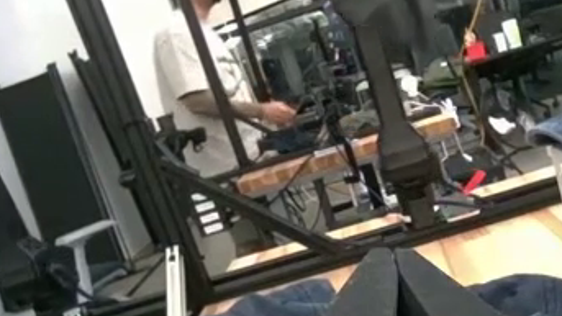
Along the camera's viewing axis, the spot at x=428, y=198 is 0.79 metres out.
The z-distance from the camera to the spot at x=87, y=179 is 3.68 metres.
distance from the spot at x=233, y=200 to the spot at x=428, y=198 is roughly 0.30 metres
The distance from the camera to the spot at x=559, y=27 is 4.04 metres.
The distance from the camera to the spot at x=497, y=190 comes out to 0.83 metres.
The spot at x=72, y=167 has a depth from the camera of 3.69 metres.
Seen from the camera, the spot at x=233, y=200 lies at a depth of 0.85 metres.
